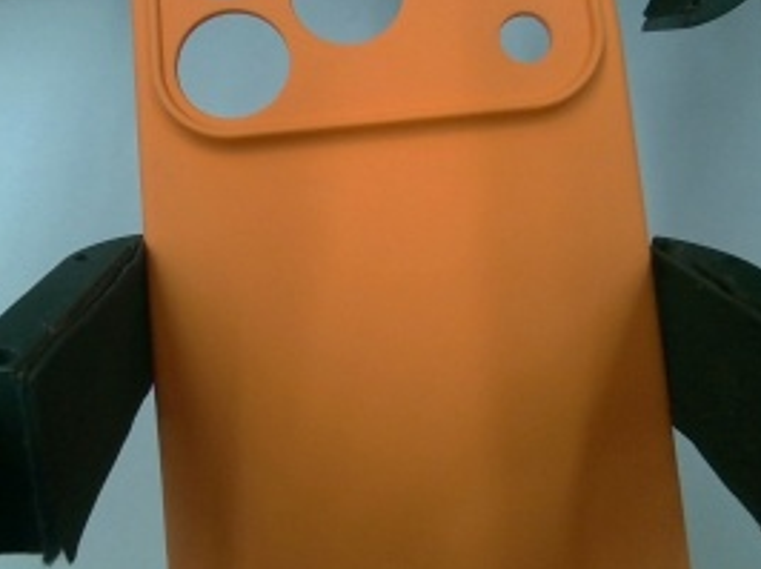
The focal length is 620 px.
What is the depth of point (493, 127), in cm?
8.5
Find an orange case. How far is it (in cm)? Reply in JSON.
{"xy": [410, 381], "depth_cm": 8.3}
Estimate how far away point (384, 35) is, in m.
0.087
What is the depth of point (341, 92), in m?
0.086
